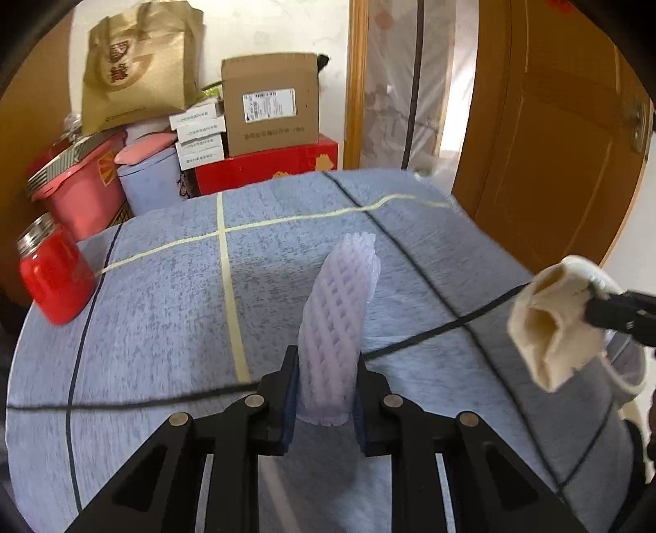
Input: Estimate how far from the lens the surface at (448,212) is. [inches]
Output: Approximately 11.4 inches
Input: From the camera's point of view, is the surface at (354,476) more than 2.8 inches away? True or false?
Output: True
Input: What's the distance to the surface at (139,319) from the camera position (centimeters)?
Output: Approximately 16.4 centimeters
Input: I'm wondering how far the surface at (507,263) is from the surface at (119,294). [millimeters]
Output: Approximately 395 millimeters
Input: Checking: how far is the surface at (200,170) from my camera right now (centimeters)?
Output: Approximately 54.0 centimeters
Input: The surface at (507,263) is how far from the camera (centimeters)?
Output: Approximately 22.1 centimeters
